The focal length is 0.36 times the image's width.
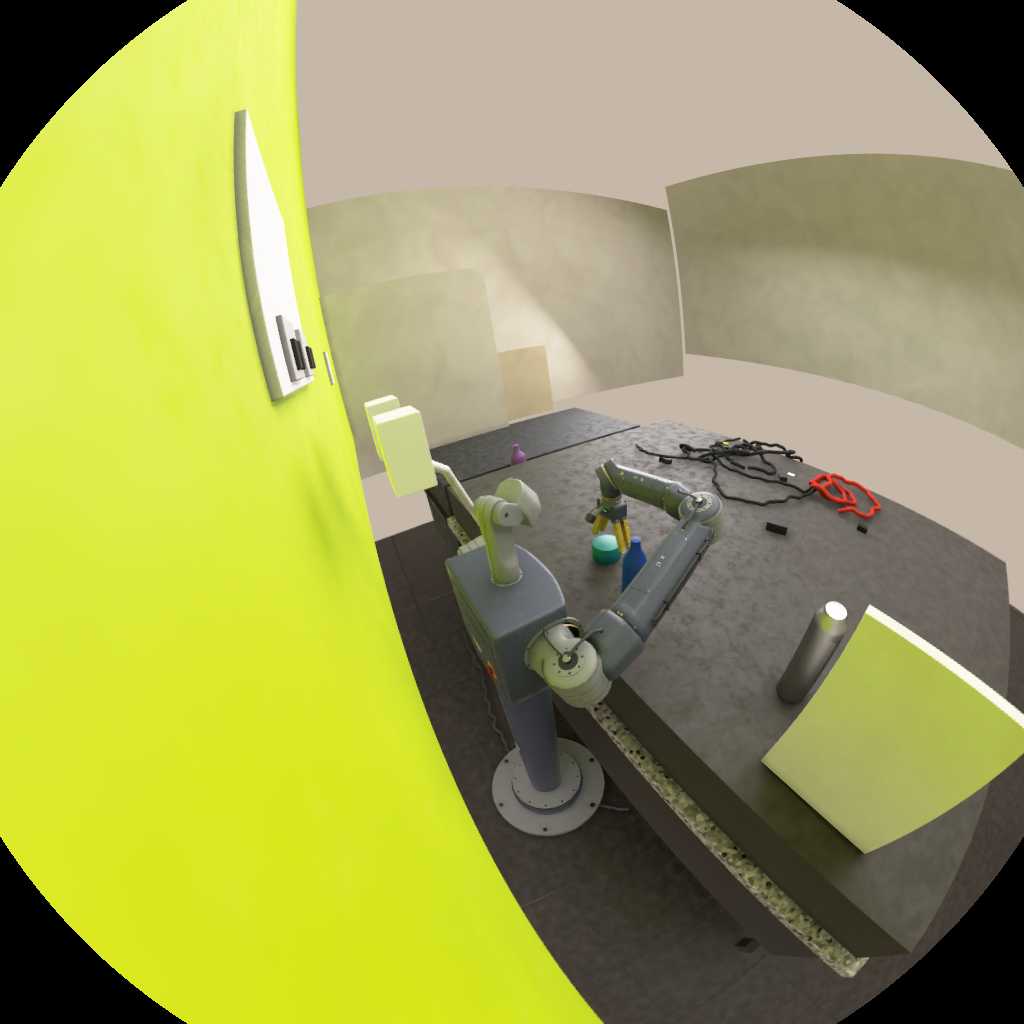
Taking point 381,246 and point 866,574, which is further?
point 381,246

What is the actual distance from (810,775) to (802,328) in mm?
4463

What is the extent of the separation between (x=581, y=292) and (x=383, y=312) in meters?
2.120

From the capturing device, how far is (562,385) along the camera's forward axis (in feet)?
11.813

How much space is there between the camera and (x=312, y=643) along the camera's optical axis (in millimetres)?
174

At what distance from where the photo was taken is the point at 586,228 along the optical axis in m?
2.976

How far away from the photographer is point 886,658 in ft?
0.866

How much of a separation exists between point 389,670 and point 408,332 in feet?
8.300

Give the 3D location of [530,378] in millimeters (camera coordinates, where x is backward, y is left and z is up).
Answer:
(-3000, -159, 1148)

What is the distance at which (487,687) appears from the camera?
6.654 feet

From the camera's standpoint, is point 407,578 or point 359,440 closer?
point 359,440

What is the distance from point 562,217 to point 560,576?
11.823 ft

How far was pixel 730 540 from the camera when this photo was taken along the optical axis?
118.9cm

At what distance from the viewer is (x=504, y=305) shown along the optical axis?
3013mm

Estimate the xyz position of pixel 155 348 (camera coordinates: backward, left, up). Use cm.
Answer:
(-7.4, 12.3, 5.7)

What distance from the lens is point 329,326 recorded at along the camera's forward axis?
2.085 metres

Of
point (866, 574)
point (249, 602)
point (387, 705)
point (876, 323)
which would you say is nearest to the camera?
point (249, 602)

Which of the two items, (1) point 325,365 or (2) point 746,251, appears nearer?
(1) point 325,365

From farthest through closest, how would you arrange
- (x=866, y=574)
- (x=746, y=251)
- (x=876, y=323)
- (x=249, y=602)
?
(x=746, y=251)
(x=876, y=323)
(x=866, y=574)
(x=249, y=602)

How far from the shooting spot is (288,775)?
82mm

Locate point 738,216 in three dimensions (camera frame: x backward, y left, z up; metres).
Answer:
(-2.771, -2.738, 3.572)

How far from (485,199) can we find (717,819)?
13.587 ft

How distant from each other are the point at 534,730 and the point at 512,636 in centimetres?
55.0
